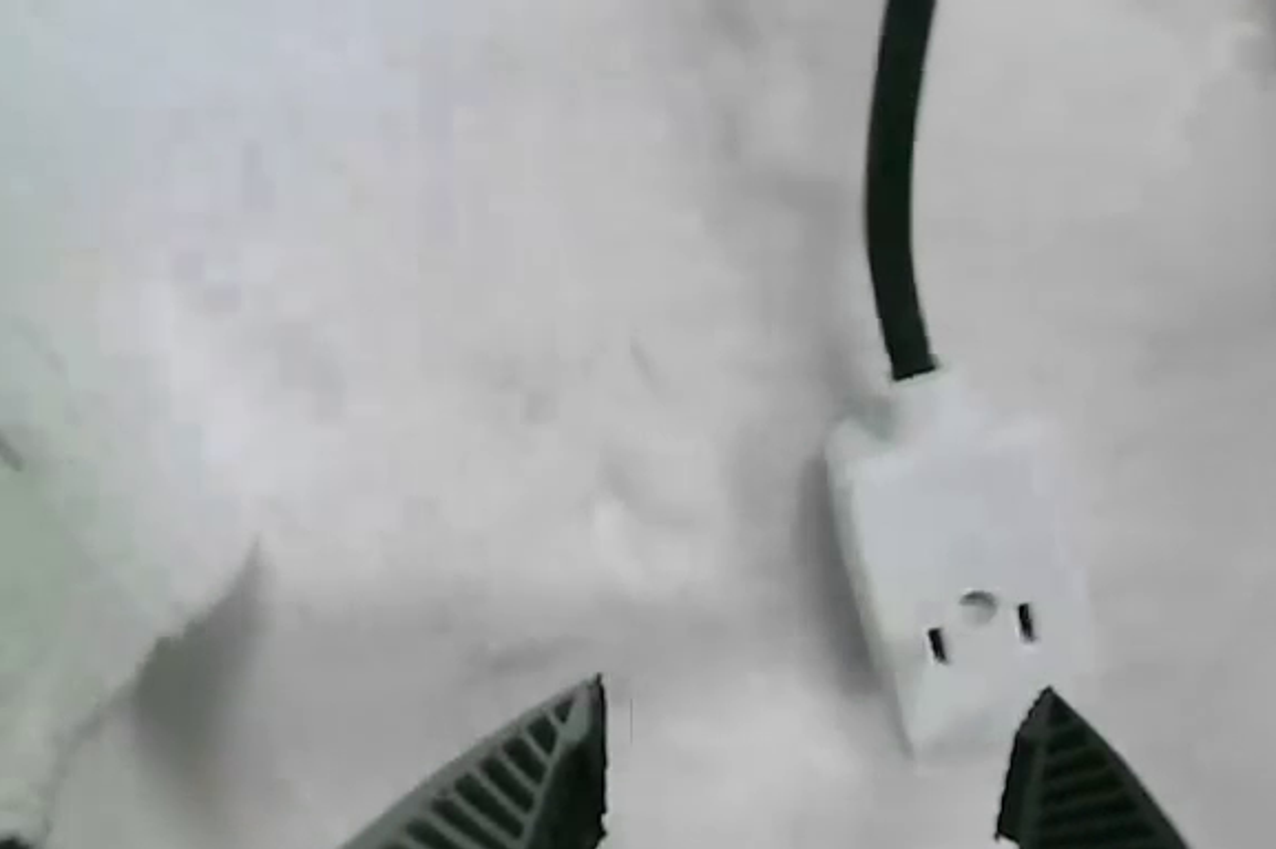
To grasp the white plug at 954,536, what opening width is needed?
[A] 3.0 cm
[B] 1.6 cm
[A] 3.0 cm
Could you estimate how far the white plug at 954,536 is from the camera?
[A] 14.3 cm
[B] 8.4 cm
[A] 14.3 cm
